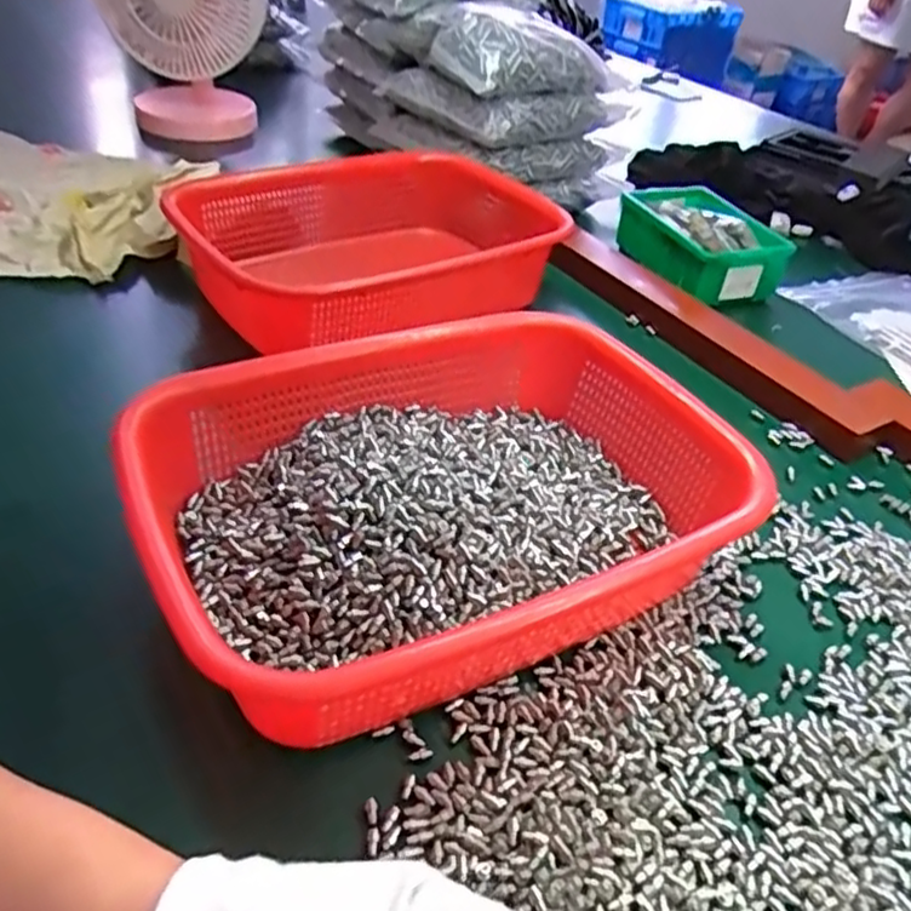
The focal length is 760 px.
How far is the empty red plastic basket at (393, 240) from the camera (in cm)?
61.4
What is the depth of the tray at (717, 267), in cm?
71.1
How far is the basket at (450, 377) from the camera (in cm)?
38.5
